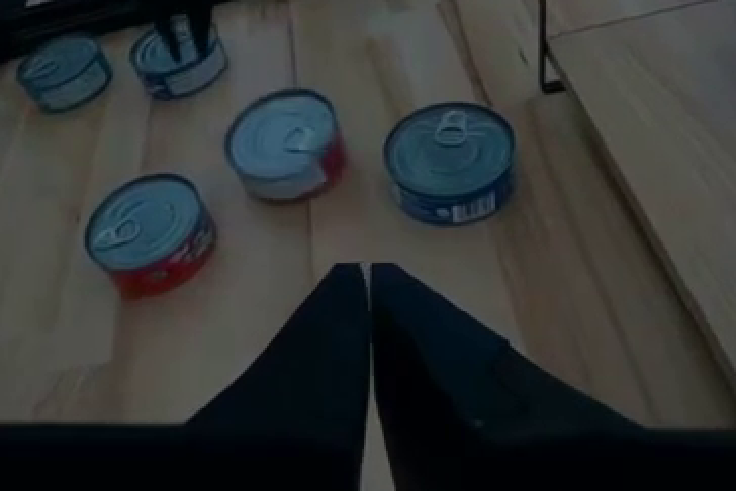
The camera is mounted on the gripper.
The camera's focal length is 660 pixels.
Would a 2.1 in slot accommodate the blue-labelled tin seen at (63, 73) widthwise? No
With the gripper opened to 4.3 in, will the red-labelled can seen at (148, 233) fit between the fingers? Yes
Quick one: depth of the red-labelled can seen at (148, 233) in inches? Reply in plain English. It's roughly 17.5 in from the lens.
